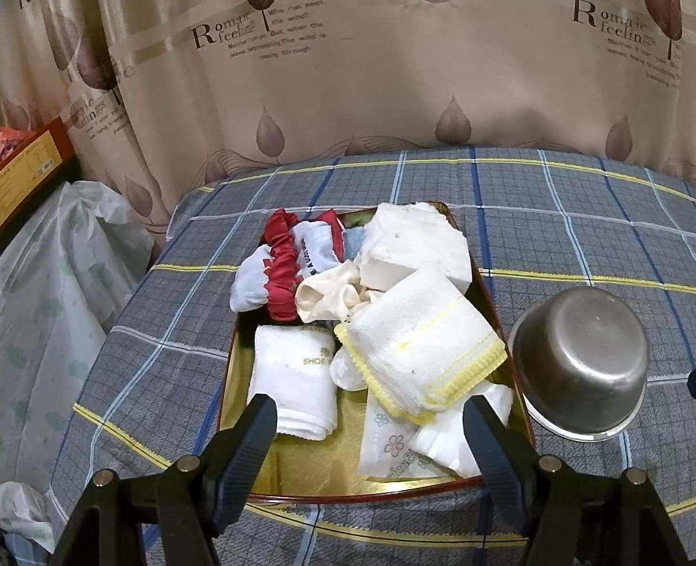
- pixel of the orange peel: Can't see any orange peel.
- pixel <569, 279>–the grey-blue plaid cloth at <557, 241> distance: 2.2 inches.
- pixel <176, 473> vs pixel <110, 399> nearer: Pixel <176, 473>.
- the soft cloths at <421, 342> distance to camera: 6.3 inches.
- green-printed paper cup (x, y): No green-printed paper cup in view.
